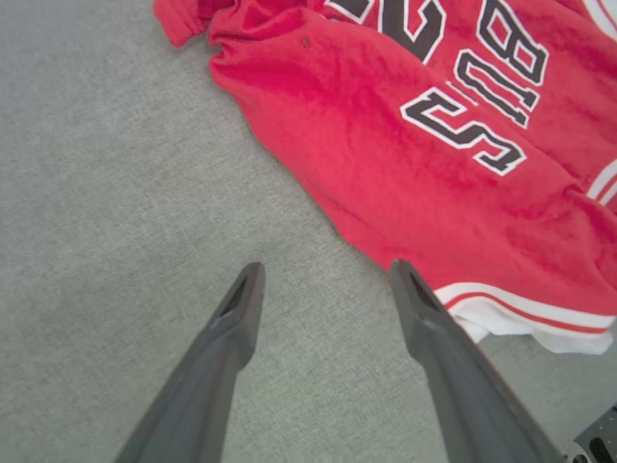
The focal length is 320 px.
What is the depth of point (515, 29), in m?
0.234
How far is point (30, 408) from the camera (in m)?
0.170
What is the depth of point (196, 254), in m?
0.196
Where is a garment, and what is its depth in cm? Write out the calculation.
Pixel: (438, 190)
Opposite edges: (353, 244), (491, 107)
Size in pixels = sqrt((491 - 353)^2 + (244 - 107)^2) = 194 px
Real size: about 13.0 cm
Depth = focal length * real size / size in pixels = 320 * 13.0 / 194 = 21.4 cm
